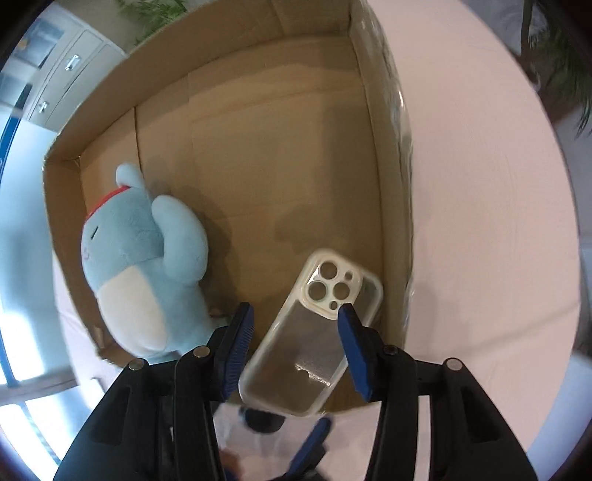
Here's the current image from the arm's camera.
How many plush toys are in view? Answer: There is one plush toy.
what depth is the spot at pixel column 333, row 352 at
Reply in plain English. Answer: Maybe 0.159 meters.
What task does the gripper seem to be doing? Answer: Picking up or placing a phone case
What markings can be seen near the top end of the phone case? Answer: It has a pale camera surround with several round holes in it.
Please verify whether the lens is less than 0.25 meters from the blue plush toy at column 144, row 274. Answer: yes
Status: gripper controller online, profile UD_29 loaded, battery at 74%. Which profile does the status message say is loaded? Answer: UD_29
